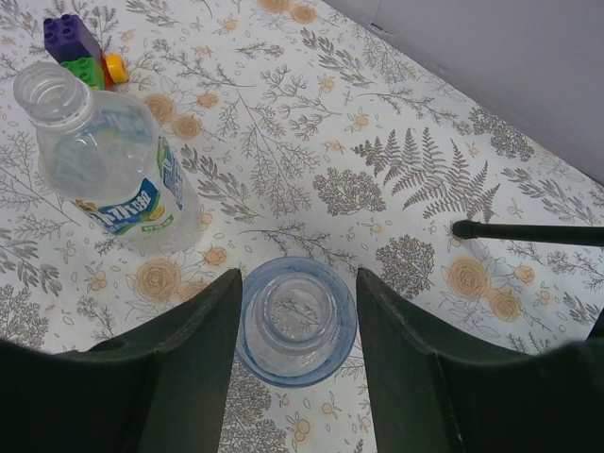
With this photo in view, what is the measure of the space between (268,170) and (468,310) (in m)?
0.234

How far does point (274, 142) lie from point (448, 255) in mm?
208

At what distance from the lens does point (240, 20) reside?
435 millimetres

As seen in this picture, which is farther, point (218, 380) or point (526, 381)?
point (218, 380)

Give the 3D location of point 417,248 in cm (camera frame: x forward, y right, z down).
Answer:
(35.7, 11.1, 1.7)

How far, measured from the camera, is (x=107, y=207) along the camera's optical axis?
0.223 metres

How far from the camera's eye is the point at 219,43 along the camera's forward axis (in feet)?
1.385

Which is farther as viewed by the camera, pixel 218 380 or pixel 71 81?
pixel 71 81

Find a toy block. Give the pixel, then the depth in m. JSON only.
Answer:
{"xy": [75, 42], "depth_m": 0.331}

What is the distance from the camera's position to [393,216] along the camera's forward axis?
1.202ft

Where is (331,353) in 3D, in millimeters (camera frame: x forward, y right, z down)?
(163, 13, 54)

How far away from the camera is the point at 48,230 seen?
1.125 ft

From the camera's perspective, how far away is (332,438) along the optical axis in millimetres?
302

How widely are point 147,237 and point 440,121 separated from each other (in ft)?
1.054

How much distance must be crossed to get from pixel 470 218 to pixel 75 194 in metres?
0.339

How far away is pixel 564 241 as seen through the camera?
0.838ft

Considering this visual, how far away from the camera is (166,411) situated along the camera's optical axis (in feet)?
0.218

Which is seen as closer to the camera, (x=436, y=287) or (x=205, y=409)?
(x=205, y=409)
